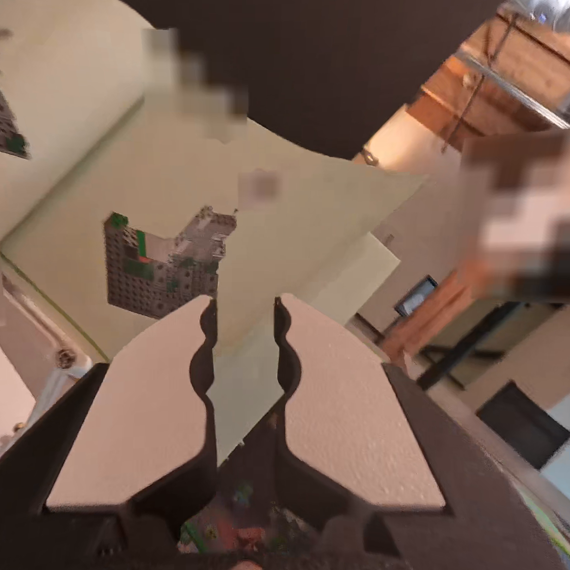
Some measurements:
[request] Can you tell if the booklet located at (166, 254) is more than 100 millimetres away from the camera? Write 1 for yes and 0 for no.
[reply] 1
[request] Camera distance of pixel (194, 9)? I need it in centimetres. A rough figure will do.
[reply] 27 centimetres
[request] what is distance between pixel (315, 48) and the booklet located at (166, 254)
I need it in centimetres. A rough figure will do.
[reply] 17 centimetres
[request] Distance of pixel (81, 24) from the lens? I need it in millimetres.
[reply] 219 millimetres
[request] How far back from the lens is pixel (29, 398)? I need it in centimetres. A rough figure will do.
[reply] 34 centimetres
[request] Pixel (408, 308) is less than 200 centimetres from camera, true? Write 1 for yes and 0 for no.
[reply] 0
